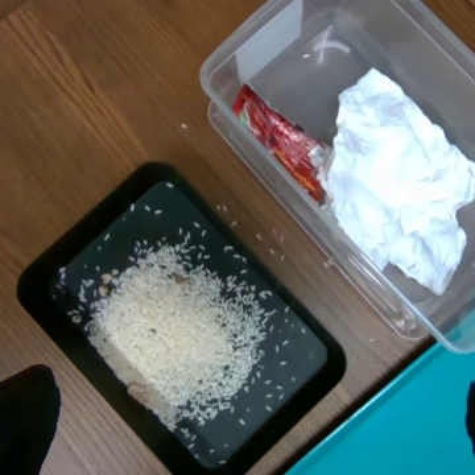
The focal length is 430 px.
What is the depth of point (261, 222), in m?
0.439
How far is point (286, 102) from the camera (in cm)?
44.6
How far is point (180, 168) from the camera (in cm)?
44.2
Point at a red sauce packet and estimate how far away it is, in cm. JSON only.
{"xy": [297, 151], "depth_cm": 42.9}
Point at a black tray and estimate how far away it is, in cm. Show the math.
Position in the image: (93, 251)
Edges: (80, 221), (281, 436)
Span in the image = √((281 − 80)² + (436 − 221)²) = 294 px
Physical span ≈ 28.8 cm
Distance = focal length × physical span ÷ span in the image = 430 × 28.8 ÷ 294 = 42.1 cm
